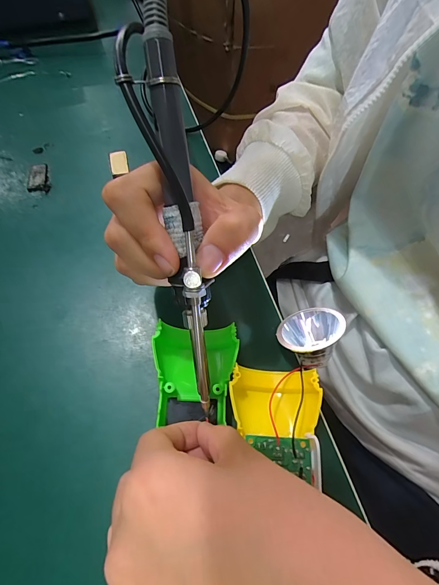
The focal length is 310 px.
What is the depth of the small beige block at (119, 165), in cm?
29.3
